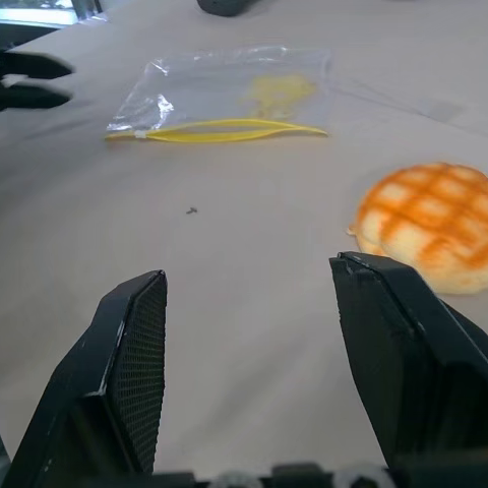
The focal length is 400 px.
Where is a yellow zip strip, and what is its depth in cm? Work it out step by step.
Position in the image: (172, 134)
Opposite edges: (108, 134), (314, 127)
Size in pixels = sqrt((314 - 108)^2 + (134 - 127)^2) = 206 px
Actual size ≈ 21.5 cm
Distance = focal length * actual size / size in pixels = 400 * 21.5 / 206 = 41.7 cm
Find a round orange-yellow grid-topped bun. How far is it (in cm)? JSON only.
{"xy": [438, 218], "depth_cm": 23.2}
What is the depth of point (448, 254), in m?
0.22
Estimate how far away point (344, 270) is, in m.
0.09
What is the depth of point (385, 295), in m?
0.07
